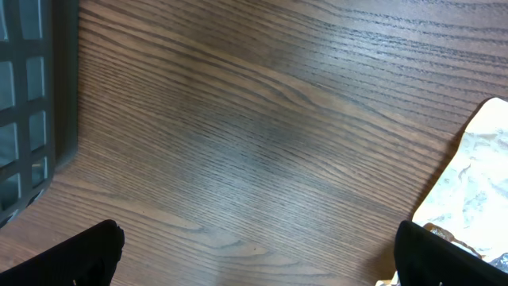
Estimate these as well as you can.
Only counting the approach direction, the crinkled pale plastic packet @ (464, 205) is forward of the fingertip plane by 82 mm.
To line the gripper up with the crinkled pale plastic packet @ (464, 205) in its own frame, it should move 159 mm right and 53 mm down.
